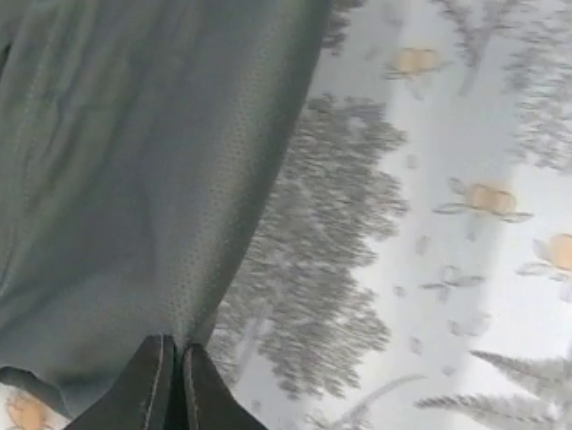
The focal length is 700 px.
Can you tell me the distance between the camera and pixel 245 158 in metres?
0.158

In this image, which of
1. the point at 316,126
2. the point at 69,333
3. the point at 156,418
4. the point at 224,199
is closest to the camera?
the point at 156,418

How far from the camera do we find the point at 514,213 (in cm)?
27.4

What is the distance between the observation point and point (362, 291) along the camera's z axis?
273 mm

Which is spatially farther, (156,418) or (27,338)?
(27,338)

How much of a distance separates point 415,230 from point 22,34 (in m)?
0.182

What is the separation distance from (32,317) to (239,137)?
150mm

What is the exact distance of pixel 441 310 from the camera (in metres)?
0.269

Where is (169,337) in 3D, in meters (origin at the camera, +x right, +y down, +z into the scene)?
(-0.024, 0.025, 0.140)

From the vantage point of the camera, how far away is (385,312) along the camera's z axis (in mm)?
271

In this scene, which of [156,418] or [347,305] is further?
[347,305]

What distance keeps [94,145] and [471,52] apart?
15.2cm

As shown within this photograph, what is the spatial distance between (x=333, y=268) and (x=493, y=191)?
0.065 metres

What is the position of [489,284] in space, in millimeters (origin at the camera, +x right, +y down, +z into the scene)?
(75, 26, 270)

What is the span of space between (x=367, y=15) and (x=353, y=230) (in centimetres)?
8.8

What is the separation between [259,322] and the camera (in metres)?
0.274

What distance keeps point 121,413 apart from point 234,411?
0.016 m

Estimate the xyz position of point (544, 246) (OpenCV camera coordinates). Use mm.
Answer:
(94, 12, 271)

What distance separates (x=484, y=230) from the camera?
0.273 metres

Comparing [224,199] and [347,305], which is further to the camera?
[347,305]

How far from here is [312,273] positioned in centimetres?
27.6

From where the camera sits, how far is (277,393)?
269mm

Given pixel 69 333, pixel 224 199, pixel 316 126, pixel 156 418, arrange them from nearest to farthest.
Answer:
pixel 156 418 < pixel 224 199 < pixel 69 333 < pixel 316 126
